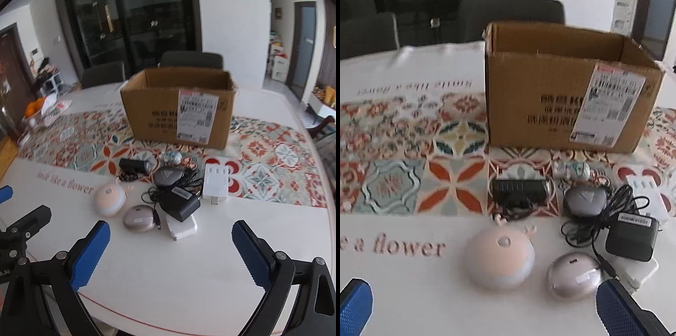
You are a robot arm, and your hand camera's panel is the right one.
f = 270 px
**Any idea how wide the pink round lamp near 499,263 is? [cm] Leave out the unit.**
7

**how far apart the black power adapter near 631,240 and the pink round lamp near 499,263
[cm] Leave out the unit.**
14

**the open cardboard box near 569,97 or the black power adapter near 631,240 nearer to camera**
black power adapter

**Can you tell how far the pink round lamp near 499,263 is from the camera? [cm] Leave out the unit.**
26

